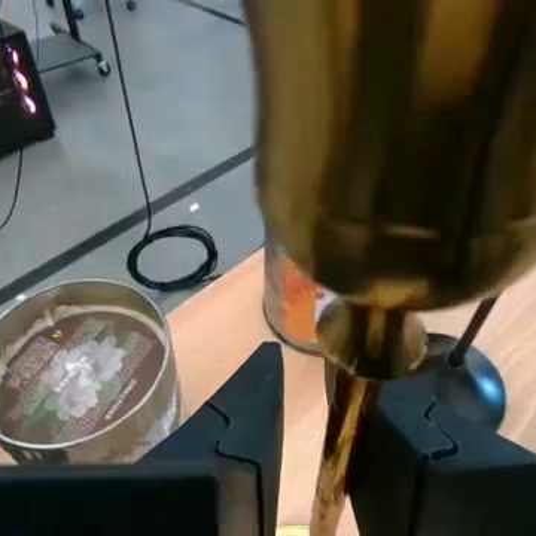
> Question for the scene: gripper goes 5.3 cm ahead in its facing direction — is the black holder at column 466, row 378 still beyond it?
Yes.
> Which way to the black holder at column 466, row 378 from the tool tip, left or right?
Right.
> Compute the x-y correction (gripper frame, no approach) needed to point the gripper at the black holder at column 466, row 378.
Right 9.8 cm, down 7.9 cm.
